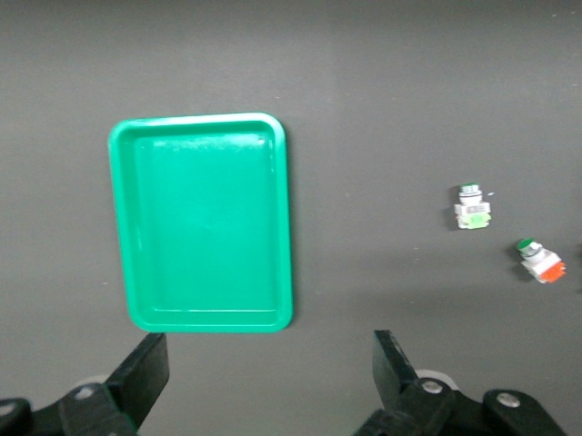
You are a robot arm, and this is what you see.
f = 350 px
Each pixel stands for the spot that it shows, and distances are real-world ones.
[request] Next, the distance between pixel x=366, y=75 and pixel x=444, y=295. No need to be exact. Don't use digits.
[reply] Fourteen inches
[request] Next, the distance between pixel x=306, y=155 and pixel x=156, y=86. No need to be exact. Don't use digits.
[reply] Ten inches
[request] Next, the distance between pixel x=176, y=223 and pixel x=511, y=262. No need to be exact. Don't use digits.
[reply] Twenty inches
[request] Work out how far pixel x=511, y=262 is from the camera's viewpoint. No need to be exact. Don't use digits.
[reply] Twenty-one inches
[request] Say the depth of pixel x=156, y=86. No need to be exact. Don't use digits.
[reply] Twenty-one inches
[request] How far is pixel x=444, y=295 from where the picture was taken? No need to be exact. Don't use digits.
[reply] Twenty-one inches
[request] Compute the depth of pixel x=306, y=155 in camera coordinates. No need to be exact. Don't use digits.
[reply] Twenty-one inches
[request] From this vantage point, how far off is pixel x=176, y=223? No need to be exact. Don't use digits.
[reply] Twenty-two inches
